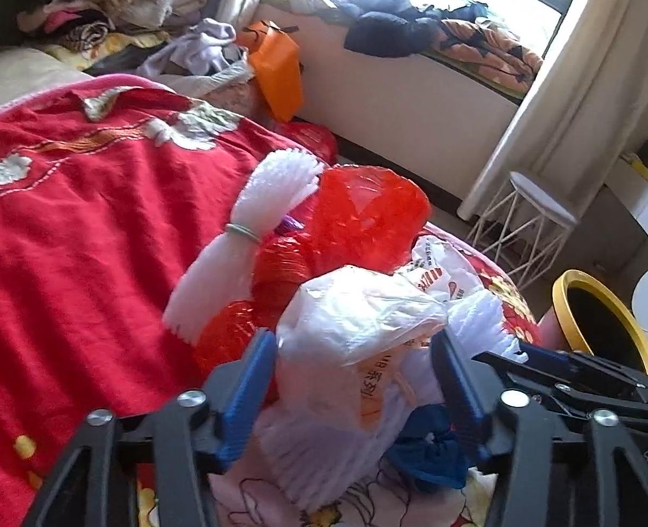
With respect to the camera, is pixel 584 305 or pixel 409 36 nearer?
pixel 584 305

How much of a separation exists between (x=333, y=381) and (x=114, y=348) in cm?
13.3

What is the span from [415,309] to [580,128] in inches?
56.16

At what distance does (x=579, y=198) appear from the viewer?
43.41 inches

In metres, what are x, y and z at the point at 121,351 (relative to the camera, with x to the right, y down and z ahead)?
(-0.117, 0.050, 0.159)

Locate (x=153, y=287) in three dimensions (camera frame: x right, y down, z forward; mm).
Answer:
(-118, 17, 205)

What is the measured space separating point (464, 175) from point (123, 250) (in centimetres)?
149.6

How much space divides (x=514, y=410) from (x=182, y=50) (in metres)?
1.44

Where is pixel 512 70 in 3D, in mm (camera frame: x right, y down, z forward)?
(780, -814, 1044)

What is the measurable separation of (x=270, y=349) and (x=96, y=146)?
35.7cm

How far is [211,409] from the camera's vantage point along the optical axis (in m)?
0.08

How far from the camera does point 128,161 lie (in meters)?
0.29

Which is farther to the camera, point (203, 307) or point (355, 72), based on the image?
point (355, 72)

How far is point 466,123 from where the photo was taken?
4.173 ft

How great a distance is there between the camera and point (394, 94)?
1348 mm

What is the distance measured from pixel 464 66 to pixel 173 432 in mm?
1519

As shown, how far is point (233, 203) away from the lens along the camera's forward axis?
0.30 meters

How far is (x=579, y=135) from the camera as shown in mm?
972

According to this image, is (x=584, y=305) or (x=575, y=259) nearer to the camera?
(x=584, y=305)

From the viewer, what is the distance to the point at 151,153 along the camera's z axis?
0.32 metres

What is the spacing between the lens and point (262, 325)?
0.488 ft

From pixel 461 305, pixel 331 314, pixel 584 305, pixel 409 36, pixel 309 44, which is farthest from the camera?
pixel 309 44

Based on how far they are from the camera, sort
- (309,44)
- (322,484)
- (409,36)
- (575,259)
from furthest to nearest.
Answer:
1. (309,44)
2. (575,259)
3. (409,36)
4. (322,484)
